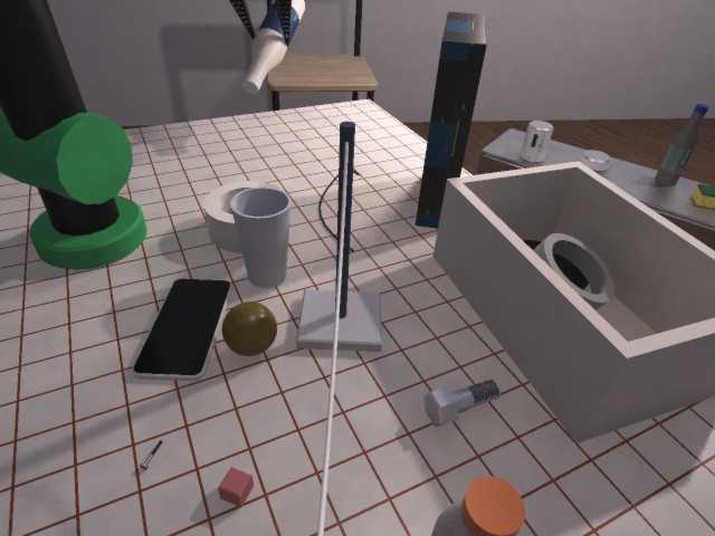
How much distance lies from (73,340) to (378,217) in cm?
43.3

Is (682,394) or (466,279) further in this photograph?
(466,279)

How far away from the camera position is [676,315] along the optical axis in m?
0.538

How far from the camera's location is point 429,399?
454 mm

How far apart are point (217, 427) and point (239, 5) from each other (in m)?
0.726

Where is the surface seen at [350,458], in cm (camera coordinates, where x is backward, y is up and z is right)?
(-42.9, -16.9, -0.6)

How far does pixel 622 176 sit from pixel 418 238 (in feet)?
3.530

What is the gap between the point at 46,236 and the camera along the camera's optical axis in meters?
0.605

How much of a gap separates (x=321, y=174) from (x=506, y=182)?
34.4cm

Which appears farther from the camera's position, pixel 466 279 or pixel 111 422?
pixel 466 279

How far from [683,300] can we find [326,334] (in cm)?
39.0

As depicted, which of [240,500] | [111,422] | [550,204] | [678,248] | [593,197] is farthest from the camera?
[550,204]

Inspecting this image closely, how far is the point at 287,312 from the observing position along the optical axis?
570 mm

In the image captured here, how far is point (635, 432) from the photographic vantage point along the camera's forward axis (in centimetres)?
46.3

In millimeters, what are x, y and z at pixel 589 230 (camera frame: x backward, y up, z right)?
(-637, 49, 306)

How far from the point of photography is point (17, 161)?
0.542 metres

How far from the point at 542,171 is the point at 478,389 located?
313 mm

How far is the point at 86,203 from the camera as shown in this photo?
0.566 metres

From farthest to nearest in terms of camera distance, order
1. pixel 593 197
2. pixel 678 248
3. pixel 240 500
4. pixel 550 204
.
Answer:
pixel 550 204 > pixel 593 197 > pixel 678 248 > pixel 240 500

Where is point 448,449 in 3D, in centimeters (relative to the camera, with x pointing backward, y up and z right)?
(-44.0, -16.5, 8.3)

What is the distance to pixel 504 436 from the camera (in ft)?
1.489

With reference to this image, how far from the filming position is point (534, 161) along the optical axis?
1.510 m
